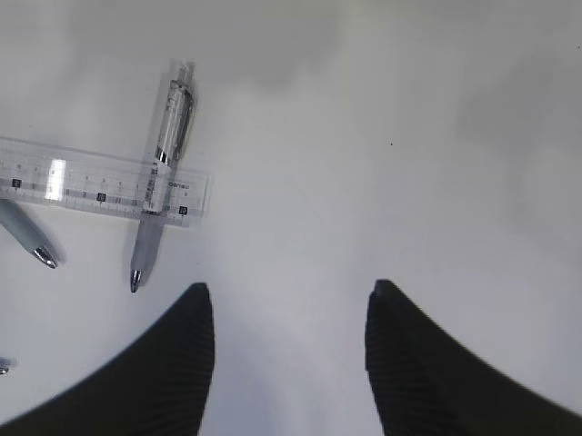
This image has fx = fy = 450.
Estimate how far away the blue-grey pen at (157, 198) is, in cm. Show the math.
Real size ≈ 15.1 cm
Opposite edges: (136, 290), (189, 63)
Apparent size = sqrt((189 - 136)^2 + (290 - 63)^2) = 233 px
Depth = focal length * real size / apparent size = 450 * 15.1 / 233 = 29.2 cm
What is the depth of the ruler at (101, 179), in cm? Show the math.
Real size ≈ 3.8 cm
Opposite edges: (95, 213), (106, 154)
Apparent size = sqrt((106 - 95)^2 + (213 - 154)^2) = 60 px
Depth = focal length * real size / apparent size = 450 * 3.8 / 60 = 28.5 cm
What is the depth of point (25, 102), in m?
0.280
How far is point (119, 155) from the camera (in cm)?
28.9
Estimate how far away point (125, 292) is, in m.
0.300
